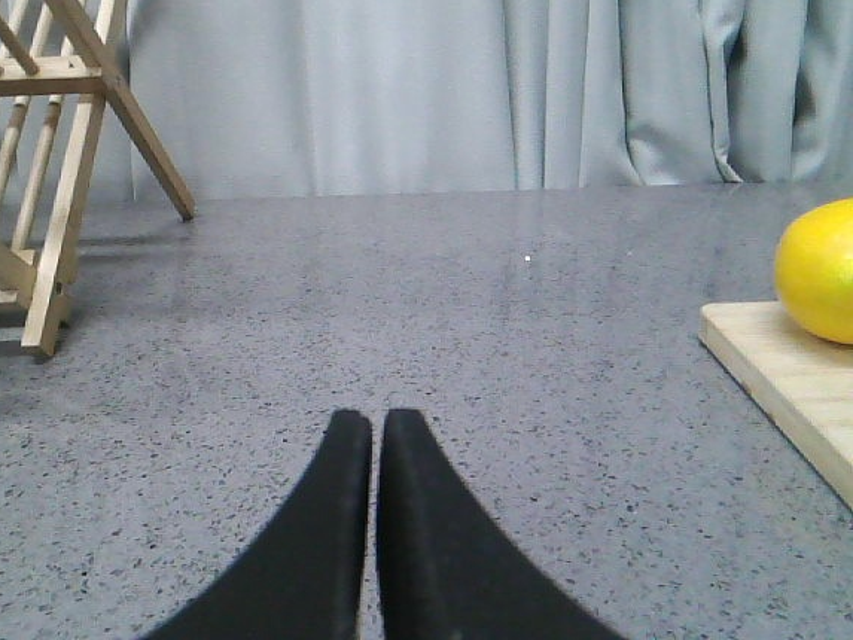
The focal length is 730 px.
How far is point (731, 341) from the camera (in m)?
0.342
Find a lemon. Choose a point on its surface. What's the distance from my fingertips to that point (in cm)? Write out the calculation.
Where the fingertips would meet: at (374, 461), depth ≈ 11.6 cm
Lemon: at (815, 249), depth ≈ 31.3 cm
Ahead = object depth - fingertip depth = 31.3 - 11.6 = 19.7 cm
Right of the fingertips ≈ 18.5 cm
Down from the fingertips ≈ -3.5 cm
Total distance = sqrt(ahead^2 + right^2 + down^2) = sqrt(19.7^2 + 18.5^2 + (-3.5)^2) = 27.3 cm
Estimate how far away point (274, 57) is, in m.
0.678
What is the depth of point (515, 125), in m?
0.694
